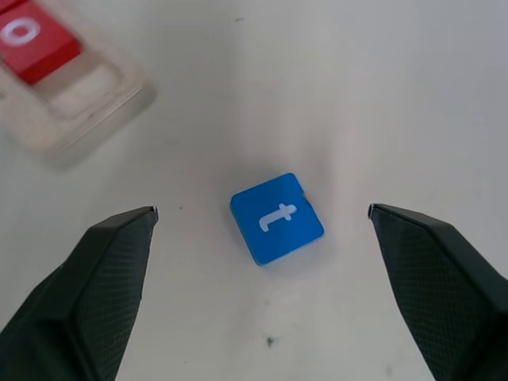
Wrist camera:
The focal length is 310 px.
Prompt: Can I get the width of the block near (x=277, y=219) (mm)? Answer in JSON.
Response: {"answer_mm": 35}

